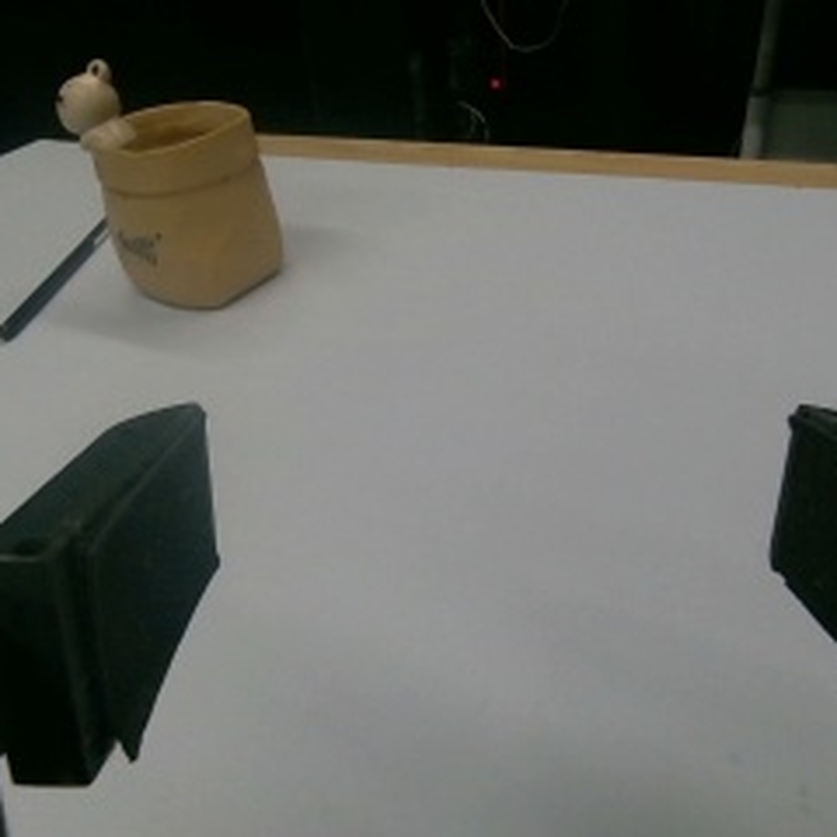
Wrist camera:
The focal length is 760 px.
The tan pot is approximately 7.5cm in width.
The direct distance between the pen @ <26, 312> and the tan pot @ <190, 204> works out to 11.6cm.
